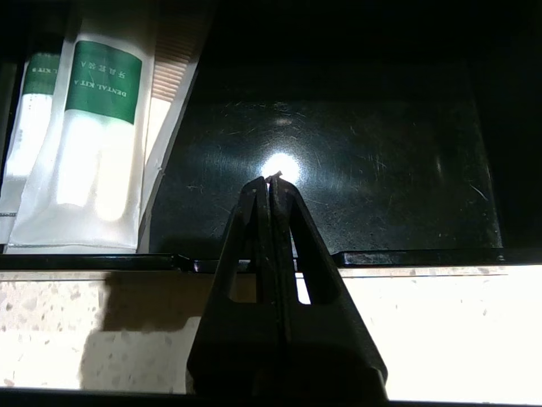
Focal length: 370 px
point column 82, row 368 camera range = 134mm.
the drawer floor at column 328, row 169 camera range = 159mm.
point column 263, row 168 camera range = 158mm.
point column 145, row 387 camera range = 137mm.
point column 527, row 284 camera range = 159mm.
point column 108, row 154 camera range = 131mm.
